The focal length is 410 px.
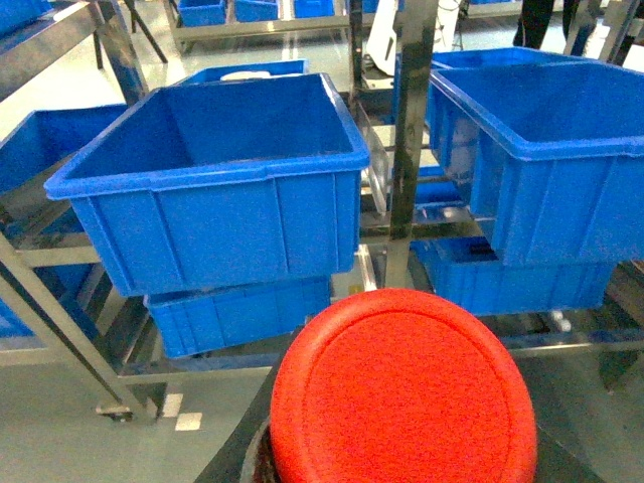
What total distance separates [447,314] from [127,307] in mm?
1166

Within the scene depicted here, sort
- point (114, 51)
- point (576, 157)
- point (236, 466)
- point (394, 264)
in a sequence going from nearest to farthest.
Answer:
1. point (236, 466)
2. point (576, 157)
3. point (394, 264)
4. point (114, 51)

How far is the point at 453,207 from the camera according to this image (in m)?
0.710

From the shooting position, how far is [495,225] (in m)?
0.530

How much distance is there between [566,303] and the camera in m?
1.008

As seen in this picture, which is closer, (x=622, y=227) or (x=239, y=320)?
(x=622, y=227)

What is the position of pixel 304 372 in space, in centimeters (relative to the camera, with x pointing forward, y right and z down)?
(6.5, -0.4, 2.0)

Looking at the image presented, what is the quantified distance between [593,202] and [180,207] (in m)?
0.483

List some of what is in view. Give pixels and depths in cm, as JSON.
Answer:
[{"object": "red button", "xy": [403, 393], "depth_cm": 6.4}]

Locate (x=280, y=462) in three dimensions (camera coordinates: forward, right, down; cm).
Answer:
(6.2, -0.7, 3.3)

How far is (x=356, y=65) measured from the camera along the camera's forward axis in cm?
117.6

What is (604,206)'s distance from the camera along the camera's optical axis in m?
0.481

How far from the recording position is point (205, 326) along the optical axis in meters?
0.941

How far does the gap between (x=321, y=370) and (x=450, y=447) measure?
0.023 m

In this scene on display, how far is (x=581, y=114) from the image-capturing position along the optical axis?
0.870 meters

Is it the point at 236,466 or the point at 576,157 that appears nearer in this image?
the point at 236,466

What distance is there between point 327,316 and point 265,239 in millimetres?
433

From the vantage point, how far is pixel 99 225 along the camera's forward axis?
45.5cm
